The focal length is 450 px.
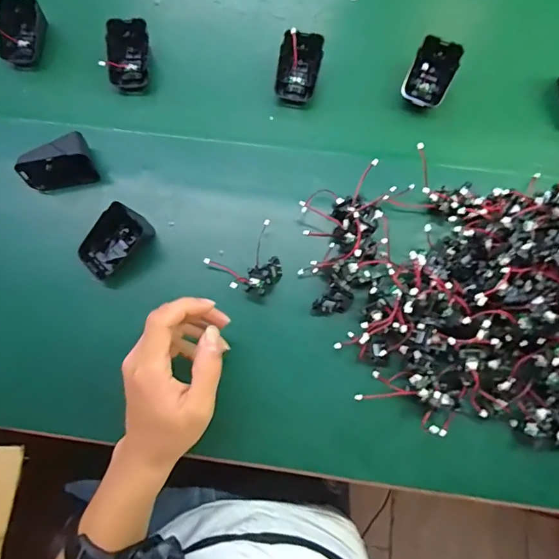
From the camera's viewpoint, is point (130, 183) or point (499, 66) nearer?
point (130, 183)

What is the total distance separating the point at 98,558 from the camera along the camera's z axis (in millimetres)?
366

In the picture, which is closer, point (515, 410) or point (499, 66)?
point (515, 410)

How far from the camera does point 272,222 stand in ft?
1.473

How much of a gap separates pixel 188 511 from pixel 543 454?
342 millimetres

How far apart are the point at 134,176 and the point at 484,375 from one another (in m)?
0.374

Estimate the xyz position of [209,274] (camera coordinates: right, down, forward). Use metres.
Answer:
(-0.070, -0.006, 0.443)

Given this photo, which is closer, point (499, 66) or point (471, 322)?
point (471, 322)

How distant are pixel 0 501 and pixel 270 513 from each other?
0.872ft

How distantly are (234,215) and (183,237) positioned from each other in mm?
54

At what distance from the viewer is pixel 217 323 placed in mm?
370

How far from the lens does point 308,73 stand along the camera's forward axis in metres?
0.461

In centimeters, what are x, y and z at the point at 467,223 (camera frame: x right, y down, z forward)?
(17.3, -5.4, 42.0)

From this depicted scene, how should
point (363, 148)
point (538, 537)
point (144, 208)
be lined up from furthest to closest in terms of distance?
1. point (538, 537)
2. point (363, 148)
3. point (144, 208)

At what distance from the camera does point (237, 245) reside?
0.441m

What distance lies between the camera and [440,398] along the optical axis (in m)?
0.393

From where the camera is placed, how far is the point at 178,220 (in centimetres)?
43.3

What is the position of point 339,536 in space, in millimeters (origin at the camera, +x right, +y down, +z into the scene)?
(63, 270, 514)

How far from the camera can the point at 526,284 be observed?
376mm

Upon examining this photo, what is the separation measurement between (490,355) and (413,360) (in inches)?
2.63

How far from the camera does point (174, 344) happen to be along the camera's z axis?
1.267 ft

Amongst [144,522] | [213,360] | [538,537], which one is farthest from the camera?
[538,537]

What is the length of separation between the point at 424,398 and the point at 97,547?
284 millimetres
